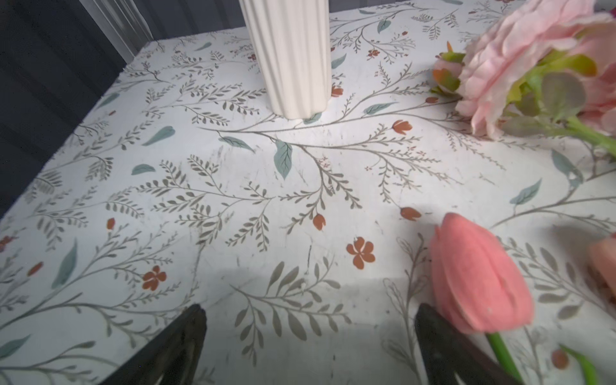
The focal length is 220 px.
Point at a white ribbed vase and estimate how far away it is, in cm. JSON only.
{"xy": [287, 26], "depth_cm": 13.7}
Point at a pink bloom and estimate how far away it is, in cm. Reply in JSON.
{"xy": [482, 294], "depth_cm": 8.1}
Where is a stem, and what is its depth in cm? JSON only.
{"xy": [499, 348], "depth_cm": 9.2}
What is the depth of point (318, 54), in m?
0.157
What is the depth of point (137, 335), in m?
0.116
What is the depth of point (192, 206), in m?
0.158
